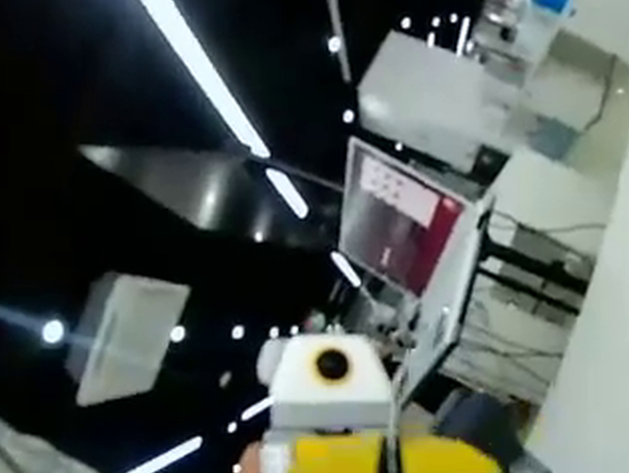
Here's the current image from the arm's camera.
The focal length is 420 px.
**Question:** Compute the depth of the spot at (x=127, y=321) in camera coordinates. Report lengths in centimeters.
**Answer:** 263.7 cm

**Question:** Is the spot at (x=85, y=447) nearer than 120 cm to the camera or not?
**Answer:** no

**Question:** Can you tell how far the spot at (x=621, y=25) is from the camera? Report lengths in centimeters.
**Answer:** 195.0 cm

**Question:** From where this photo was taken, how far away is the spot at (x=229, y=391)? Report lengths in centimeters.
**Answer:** 534.0 cm

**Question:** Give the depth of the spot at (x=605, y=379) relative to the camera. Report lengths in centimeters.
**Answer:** 34.1 cm

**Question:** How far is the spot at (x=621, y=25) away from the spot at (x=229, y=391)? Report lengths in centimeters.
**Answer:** 580.8 cm

